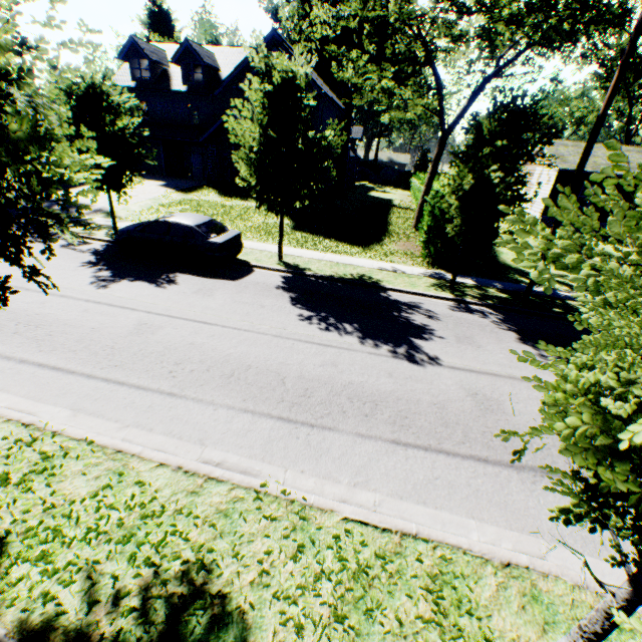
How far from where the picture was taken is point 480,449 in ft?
18.1

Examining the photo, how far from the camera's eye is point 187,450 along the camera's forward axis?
495 centimetres

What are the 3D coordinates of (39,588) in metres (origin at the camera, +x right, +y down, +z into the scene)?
(-2.82, 2.68, 3.22)

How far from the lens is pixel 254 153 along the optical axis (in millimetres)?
11391

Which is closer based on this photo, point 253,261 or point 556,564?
point 556,564

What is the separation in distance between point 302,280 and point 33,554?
9.83m

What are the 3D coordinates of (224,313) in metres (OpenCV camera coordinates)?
(-2.73, -0.21, 9.06)

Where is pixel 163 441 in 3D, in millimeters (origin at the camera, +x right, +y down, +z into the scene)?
(-2490, 1905, 5059)

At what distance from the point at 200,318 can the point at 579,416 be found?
8327mm

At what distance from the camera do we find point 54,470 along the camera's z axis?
4332mm

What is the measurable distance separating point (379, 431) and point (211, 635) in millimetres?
3503

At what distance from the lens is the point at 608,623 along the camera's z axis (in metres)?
2.45

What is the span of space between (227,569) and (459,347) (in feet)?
23.8

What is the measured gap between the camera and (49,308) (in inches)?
330

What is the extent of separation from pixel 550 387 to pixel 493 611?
2990mm

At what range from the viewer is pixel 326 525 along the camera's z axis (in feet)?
13.3

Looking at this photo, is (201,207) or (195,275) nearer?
(195,275)

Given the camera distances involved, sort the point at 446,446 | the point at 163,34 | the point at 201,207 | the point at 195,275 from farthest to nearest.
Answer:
the point at 163,34
the point at 201,207
the point at 195,275
the point at 446,446

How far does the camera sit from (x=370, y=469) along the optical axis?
4.96 metres

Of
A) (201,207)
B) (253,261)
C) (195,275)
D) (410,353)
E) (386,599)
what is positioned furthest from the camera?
(201,207)

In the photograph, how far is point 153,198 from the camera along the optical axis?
22297 millimetres

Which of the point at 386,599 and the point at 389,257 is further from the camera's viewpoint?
the point at 389,257

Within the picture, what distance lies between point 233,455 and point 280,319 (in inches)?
183
